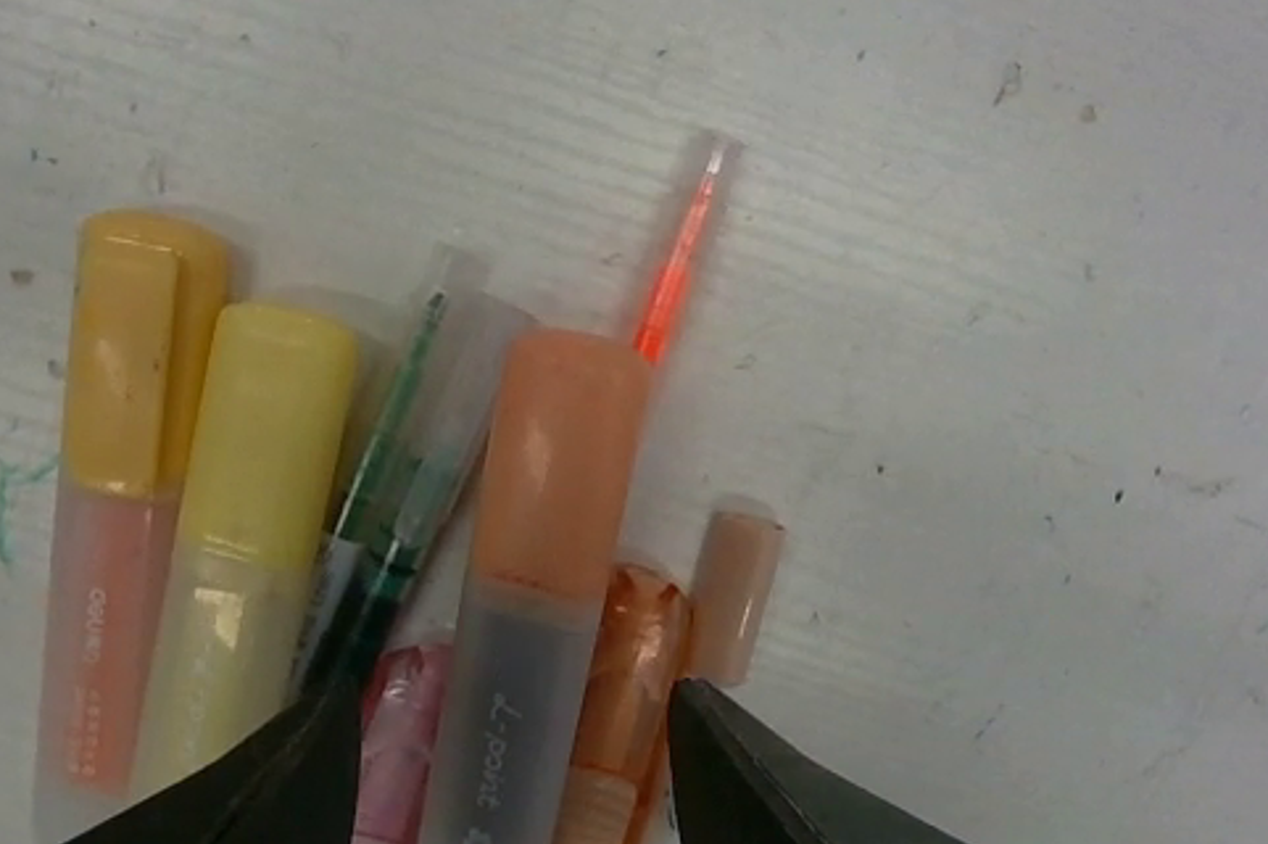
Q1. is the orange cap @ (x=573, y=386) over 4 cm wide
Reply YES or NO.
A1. NO.

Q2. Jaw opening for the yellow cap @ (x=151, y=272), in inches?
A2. That'd be about 0.8 in.

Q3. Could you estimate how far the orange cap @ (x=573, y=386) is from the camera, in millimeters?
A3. The depth is 159 mm.

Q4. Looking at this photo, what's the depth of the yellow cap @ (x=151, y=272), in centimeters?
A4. 16.1 cm or so.

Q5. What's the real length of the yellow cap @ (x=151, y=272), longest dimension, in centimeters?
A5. Somewhere around 4.5 cm.

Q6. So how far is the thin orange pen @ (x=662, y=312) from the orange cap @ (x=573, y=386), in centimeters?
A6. 2.9 cm or so.

